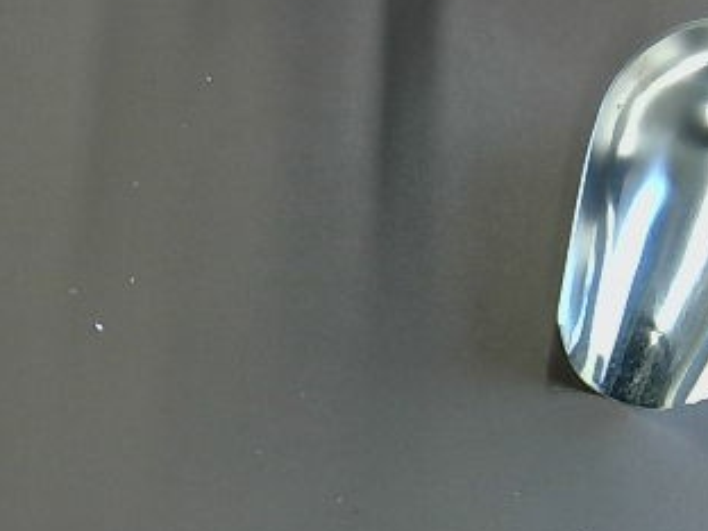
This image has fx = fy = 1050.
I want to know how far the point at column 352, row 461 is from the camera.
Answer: Around 396 millimetres.
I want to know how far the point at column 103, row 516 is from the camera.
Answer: Around 390 millimetres.
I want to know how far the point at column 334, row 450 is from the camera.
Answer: Around 398 millimetres.
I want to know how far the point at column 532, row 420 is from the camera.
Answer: Around 400 millimetres.
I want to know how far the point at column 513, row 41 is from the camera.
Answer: Around 459 millimetres.
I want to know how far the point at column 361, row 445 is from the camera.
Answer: Around 398 millimetres.
